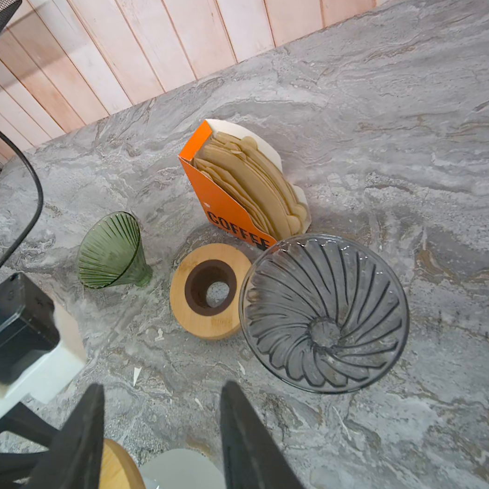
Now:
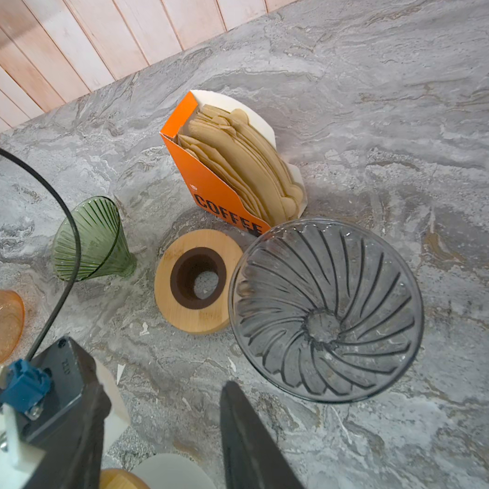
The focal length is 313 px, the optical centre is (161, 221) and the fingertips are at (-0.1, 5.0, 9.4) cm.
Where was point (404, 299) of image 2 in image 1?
[393, 305]
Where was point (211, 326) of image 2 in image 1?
[222, 332]
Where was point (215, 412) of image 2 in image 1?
[219, 411]
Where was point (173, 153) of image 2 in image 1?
[189, 174]
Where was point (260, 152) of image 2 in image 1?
[268, 174]
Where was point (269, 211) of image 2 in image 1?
[275, 228]
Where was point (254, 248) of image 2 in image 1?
[261, 260]
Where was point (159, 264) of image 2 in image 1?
[174, 275]
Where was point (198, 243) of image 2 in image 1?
[210, 255]
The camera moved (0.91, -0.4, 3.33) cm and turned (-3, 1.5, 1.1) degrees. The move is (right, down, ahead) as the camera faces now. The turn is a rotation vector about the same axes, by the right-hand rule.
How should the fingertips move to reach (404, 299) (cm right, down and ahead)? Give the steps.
Match in image 1: (393, 305)
Lens distortion: small
With the camera's turn undone = (393, 305) rotated by (3, -1.5, -1.1) degrees = (379, 282)
Parallax in x = 379 - 404 = -25 px
Pixels from centre = 379 - 161 = 218 px
Depth = (focal length * move right - pixels from centre * move ahead) / parallax = (313 * 0.91 - 218 * 3.33) / (-25) = (284.83 - 725.94) / (-25) = -441.11 / (-25) = 17.6 cm
Right of the camera ~ 13.8 cm
Down from the camera ~ 4.1 cm
From the fingertips = (right, down, depth) - fingertips = (13.8, 4.1, 17.6) - (-0.1, 5.0, 9.4) = (13.9, -0.9, 8.2) cm
Between the fingers? no
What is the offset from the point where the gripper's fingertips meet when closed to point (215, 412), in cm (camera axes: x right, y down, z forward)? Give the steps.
Match in image 1: (219, 411)
Lens distortion: small
With the camera's turn undone = (219, 411) rotated by (3, -1.5, -1.1) degrees = (212, 387)
Parallax in y = 387 - 412 = -25 px
Pixels from centre = 387 - 221 = 166 px
Depth = (focal length * move down - pixels from centre * move ahead) / parallax = (313 * (-0.4) - 166 * 3.33) / (-25) = (-125.2 - 552.78) / (-25) = -677.98 / (-25) = 27.1 cm
Right of the camera ~ 4.7 cm
Down from the camera ~ 15.5 cm
From the fingertips = (right, down, depth) - fingertips = (4.7, 15.5, 27.1) - (-0.1, 5.0, 9.4) = (4.8, 10.5, 17.7) cm
Between the fingers? no
